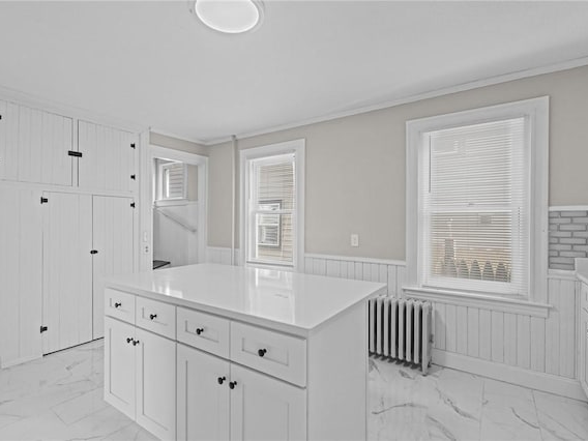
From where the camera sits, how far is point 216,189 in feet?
15.3

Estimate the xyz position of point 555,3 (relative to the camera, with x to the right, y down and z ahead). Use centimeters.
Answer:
(140, -116, 177)

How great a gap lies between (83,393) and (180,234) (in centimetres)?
332

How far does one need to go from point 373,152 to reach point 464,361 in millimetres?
2055

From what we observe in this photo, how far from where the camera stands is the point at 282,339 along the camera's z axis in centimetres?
128

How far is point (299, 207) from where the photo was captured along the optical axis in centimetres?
383

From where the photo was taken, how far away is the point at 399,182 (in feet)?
10.3

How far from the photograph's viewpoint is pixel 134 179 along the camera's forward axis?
382 centimetres

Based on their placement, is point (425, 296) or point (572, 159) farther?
point (425, 296)

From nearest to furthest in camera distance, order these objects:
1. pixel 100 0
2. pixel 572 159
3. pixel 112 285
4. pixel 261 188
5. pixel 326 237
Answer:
pixel 100 0 → pixel 112 285 → pixel 572 159 → pixel 326 237 → pixel 261 188

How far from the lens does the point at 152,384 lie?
178cm

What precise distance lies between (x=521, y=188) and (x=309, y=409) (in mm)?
2419

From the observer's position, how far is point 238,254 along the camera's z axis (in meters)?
4.45

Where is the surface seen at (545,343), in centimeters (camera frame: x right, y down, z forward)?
(190, 93, 250)

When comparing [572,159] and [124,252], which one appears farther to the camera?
[124,252]

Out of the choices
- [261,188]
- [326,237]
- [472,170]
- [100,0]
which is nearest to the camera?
[100,0]

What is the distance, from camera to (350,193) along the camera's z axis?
3.44 m

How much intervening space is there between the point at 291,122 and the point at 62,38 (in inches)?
91.2

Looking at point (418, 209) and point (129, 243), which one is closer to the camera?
point (418, 209)

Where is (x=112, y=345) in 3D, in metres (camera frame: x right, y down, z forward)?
(-1.15, 0.79, 2.03)

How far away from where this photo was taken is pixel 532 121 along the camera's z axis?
2.52 meters

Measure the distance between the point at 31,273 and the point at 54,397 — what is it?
4.04 ft

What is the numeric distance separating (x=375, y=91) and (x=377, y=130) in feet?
1.39
